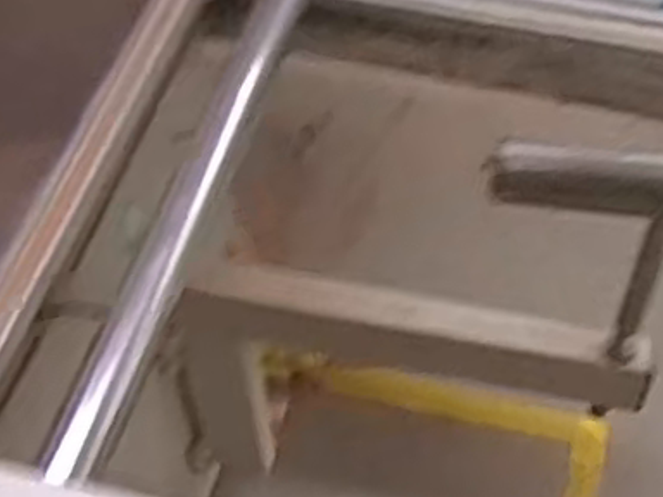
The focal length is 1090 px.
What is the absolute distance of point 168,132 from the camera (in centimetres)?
112.9

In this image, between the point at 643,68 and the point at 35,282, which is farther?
the point at 643,68

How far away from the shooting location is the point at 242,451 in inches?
54.94

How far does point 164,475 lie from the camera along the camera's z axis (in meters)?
1.17

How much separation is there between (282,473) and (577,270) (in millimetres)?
675

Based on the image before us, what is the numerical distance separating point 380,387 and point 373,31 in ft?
1.86

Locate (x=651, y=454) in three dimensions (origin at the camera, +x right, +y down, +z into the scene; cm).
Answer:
(43.9, 28.3, 147.0)

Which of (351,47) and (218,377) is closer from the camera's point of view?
(351,47)

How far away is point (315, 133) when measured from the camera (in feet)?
5.87

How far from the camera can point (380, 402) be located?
146.6 cm

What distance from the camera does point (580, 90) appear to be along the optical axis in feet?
3.42

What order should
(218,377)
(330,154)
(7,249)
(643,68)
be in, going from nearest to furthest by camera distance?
(7,249) → (643,68) → (218,377) → (330,154)

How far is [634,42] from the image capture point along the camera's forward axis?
1.00m

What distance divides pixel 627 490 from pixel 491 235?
1.783ft

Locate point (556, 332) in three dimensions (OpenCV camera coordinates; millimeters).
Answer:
(205, 76, 985)

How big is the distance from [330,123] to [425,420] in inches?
22.30

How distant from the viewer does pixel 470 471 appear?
1466 millimetres

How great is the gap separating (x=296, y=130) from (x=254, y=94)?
874 millimetres

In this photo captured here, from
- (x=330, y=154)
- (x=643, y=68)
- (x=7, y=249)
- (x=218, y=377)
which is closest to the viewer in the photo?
(x=7, y=249)

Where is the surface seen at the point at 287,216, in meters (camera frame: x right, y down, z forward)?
(-0.071, -0.052, 1.787)

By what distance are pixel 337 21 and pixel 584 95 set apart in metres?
0.25

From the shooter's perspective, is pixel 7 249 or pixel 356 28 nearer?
pixel 7 249

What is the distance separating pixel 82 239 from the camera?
81.1 cm
